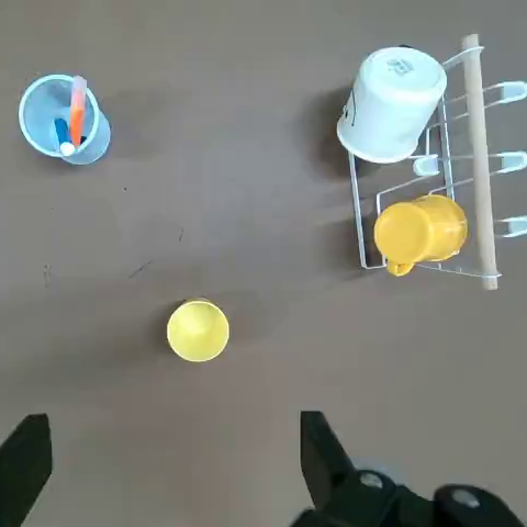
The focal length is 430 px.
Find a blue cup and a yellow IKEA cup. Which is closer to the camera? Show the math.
Blue cup: pixel (45, 99), depth ≈ 49.6 cm
Yellow IKEA cup: pixel (424, 230), depth ≈ 42.7 cm
Compare the depths: 42.7 < 49.6
Closer: yellow IKEA cup
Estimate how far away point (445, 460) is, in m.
0.625
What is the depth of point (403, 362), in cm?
60.9
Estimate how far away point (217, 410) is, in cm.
61.4
